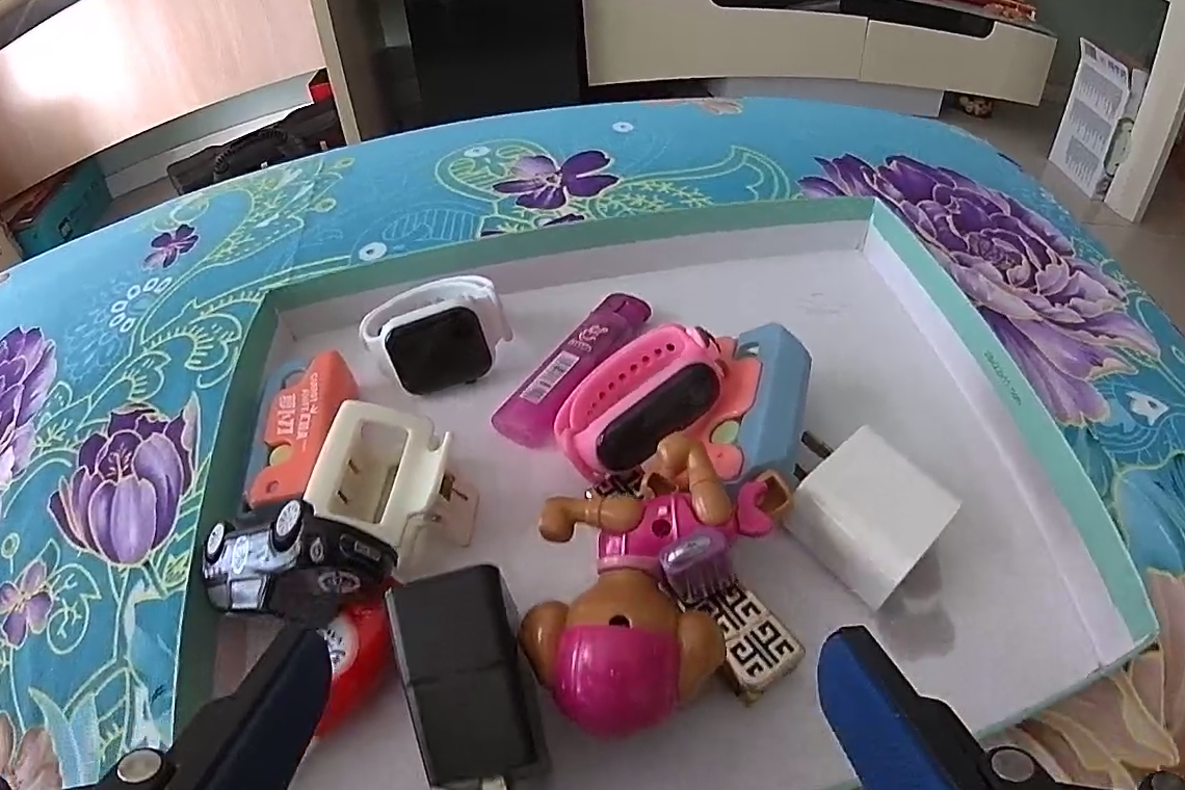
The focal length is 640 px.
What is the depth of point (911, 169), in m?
0.326
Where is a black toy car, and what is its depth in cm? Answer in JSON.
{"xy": [288, 559], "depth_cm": 15.0}
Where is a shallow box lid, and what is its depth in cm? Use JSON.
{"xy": [1019, 415], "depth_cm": 19.5}
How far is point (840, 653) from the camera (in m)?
0.098
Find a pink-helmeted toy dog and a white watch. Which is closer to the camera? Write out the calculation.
Pink-helmeted toy dog: pixel (624, 648), depth ~ 13.8 cm
White watch: pixel (432, 341), depth ~ 23.1 cm
Depths: 13.8 < 23.1
Closer to the camera: pink-helmeted toy dog
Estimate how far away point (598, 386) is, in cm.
22.4
